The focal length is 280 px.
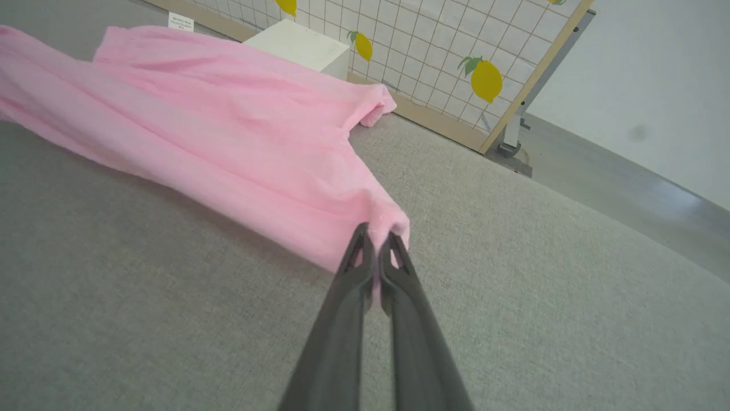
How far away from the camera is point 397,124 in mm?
312

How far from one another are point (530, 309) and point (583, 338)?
4.4 cm

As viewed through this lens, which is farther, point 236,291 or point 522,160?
point 522,160

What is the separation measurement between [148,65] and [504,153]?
2.761 feet

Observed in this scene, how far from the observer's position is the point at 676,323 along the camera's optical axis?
0.748 ft

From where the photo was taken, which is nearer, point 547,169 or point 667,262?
point 667,262

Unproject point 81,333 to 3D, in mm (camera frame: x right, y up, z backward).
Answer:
(-161, -73, -152)

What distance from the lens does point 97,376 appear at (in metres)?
0.14

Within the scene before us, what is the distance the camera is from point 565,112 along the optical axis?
80.6cm

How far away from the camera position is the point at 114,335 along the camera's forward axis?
155 millimetres

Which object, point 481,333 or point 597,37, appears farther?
point 597,37

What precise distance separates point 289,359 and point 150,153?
0.531ft

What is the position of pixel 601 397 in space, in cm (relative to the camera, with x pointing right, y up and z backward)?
(15.9, -13.0, -18.2)

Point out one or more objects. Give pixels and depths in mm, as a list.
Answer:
- garment (217, 126): 210 mm
- white box (299, 45): 749 mm

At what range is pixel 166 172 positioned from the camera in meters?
0.18

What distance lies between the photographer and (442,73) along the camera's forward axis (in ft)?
2.35

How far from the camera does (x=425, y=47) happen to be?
0.69m

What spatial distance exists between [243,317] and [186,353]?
0.03 meters
